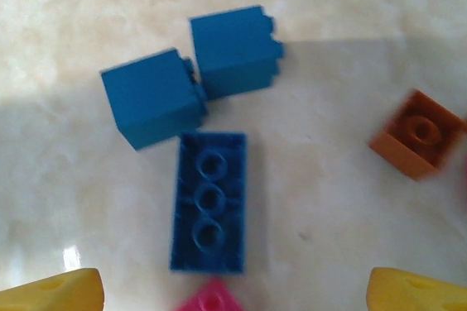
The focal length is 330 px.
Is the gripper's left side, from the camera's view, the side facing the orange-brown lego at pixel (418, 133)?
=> no
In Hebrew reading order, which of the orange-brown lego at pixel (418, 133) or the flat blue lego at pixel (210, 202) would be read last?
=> the flat blue lego
